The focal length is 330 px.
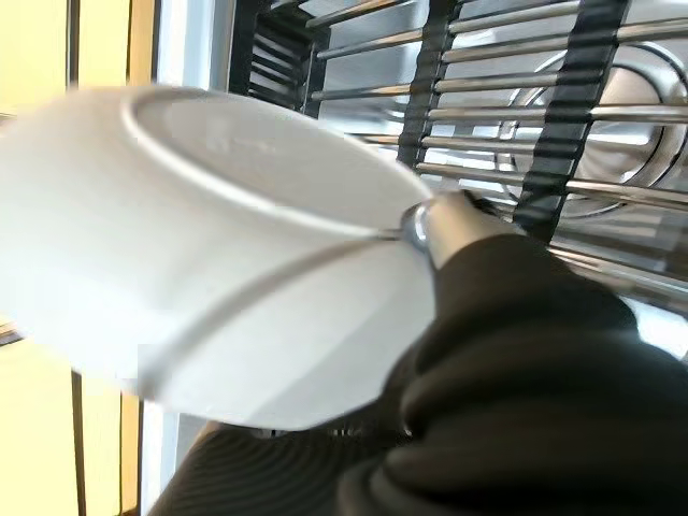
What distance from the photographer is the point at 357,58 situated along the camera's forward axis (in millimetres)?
247

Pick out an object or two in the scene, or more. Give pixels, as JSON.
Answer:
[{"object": "white plate", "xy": [215, 237]}]
